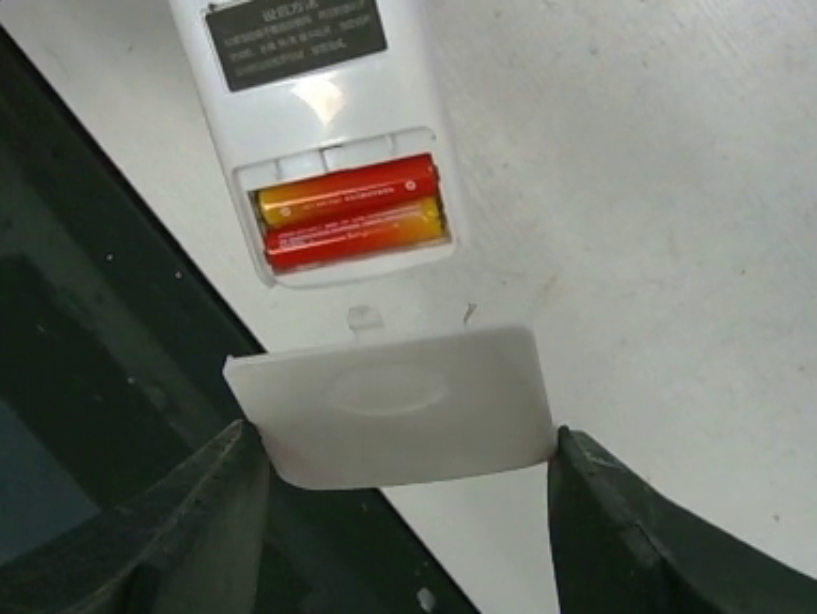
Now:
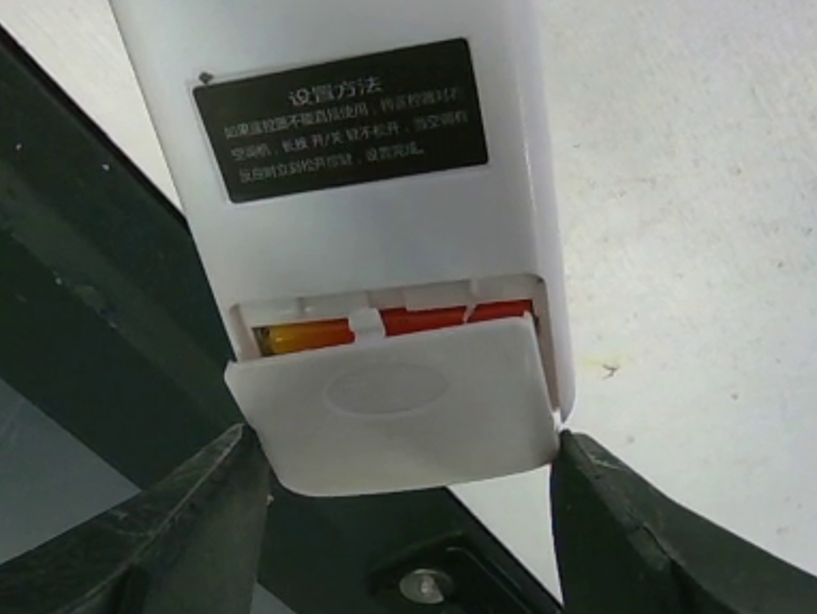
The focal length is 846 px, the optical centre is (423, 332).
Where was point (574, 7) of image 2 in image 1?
[572, 122]
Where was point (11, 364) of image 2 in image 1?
[83, 464]
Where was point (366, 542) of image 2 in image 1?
out of view
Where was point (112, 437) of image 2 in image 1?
hidden
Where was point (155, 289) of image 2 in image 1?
[212, 391]
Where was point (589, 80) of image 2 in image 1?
[591, 187]
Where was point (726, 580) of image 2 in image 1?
on the gripper
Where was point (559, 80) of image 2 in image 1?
[564, 187]
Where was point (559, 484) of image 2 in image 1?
on the gripper
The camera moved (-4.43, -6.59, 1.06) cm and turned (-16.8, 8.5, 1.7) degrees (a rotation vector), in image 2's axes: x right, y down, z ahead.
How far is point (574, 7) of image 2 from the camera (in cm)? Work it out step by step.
In image 1: (572, 122)
Lens distortion: small
Corrected for the turn = (572, 122) rotated by (16.8, -8.5, -1.7) degrees = (444, -169)
Shift in y = -169 - 7 = -176 px
Pixels from centre = -169 - 332 = -501 px
Depth = (focal length * move down - pixels from centre * move ahead) / shift = (846 * (-6.59) - (-501) * 1.06) / (-176) = (-5575.14 - (-531.06)) / (-176) = -5044.08 / (-176) = 28.7 cm
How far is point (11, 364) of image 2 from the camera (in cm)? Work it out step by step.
In image 1: (83, 464)
Lens distortion: small
Corrected for the turn = (83, 464) rotated by (16.8, -8.5, -1.7) degrees = (-71, 227)
Shift in y = 227 - 364 = -137 px
Pixels from centre = 227 - 332 = -105 px
Depth = (focal length * move down - pixels from centre * move ahead) / shift = (846 * (-6.59) - (-105) * 1.06) / (-137) = (-5575.14 - (-111.3)) / (-137) = -5463.84 / (-137) = 39.9 cm
